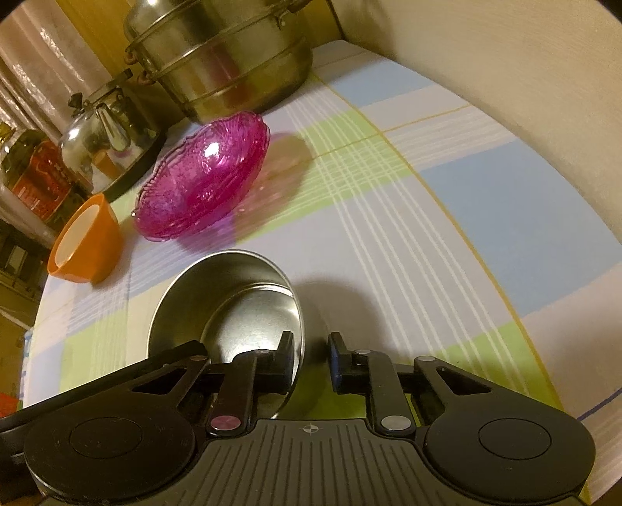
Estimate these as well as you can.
Which is farther away in this picture, the spot at pixel (66,246) or the spot at pixel (470,228)?
spot at pixel (66,246)
Please report the distance between the lens and the spot at pixel (119,156). (in cm)
45
Quick one: depth of the spot at pixel (394,136) in cm?
27
